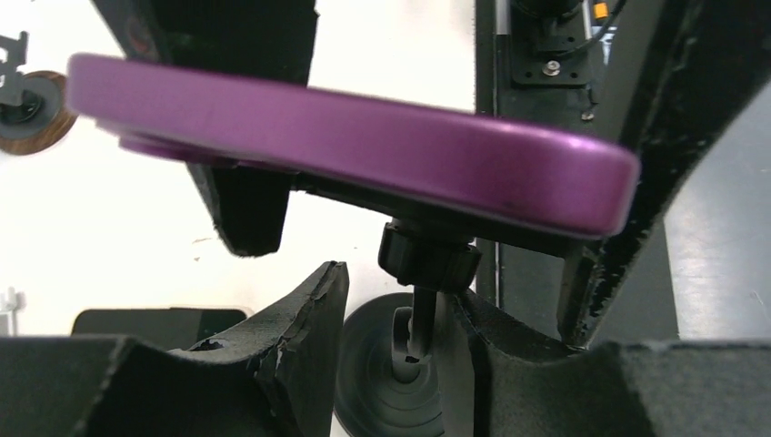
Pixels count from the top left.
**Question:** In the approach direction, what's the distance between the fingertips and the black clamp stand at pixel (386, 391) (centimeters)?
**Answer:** 0.8 cm.

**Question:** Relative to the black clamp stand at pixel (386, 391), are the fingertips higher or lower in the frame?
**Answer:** Higher.

